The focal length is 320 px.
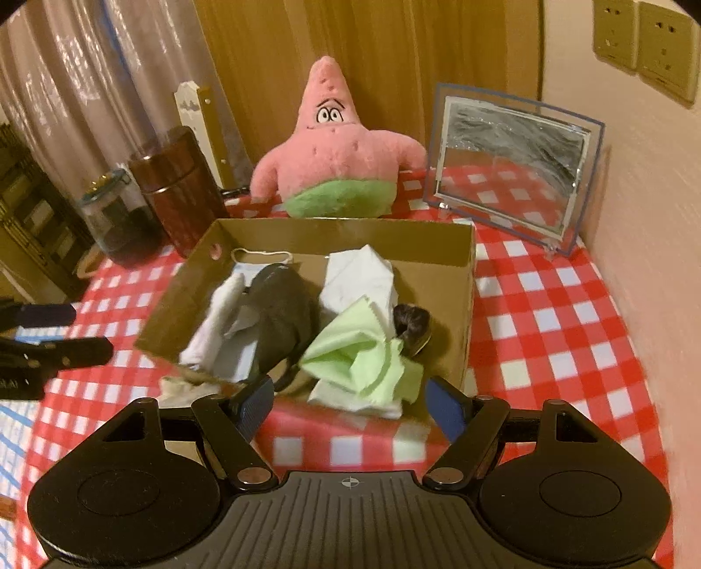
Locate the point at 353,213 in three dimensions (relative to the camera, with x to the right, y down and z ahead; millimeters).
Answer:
(4, -113, 404)

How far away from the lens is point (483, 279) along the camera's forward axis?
35.4 centimetres

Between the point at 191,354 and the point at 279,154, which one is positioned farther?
the point at 279,154

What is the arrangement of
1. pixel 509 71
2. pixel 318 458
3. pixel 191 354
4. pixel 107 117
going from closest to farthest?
pixel 318 458 < pixel 191 354 < pixel 509 71 < pixel 107 117

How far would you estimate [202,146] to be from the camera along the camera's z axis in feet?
3.107

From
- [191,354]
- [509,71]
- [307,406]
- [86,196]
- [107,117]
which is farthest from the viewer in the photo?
[107,117]

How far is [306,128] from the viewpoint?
38.3cm

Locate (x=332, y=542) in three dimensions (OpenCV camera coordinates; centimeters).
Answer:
(-0.3, 3.7, 4.0)

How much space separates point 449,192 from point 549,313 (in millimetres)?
208

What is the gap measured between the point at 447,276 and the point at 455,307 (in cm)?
4.5

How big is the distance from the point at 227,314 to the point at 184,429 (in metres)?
0.260

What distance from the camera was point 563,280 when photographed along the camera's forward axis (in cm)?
32.9

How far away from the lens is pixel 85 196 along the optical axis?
0.397 m

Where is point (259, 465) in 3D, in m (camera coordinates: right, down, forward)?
(-0.019, 0.034, 0.060)

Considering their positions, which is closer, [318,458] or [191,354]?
[318,458]

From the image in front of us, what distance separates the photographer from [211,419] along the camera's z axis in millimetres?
78

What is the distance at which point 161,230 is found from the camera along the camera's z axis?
528 mm

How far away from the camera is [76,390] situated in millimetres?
353

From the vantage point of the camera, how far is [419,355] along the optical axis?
0.309 metres

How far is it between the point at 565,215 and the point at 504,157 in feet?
0.337

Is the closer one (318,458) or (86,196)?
(318,458)

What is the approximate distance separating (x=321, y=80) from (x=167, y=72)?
1199 mm

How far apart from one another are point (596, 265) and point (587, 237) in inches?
1.83
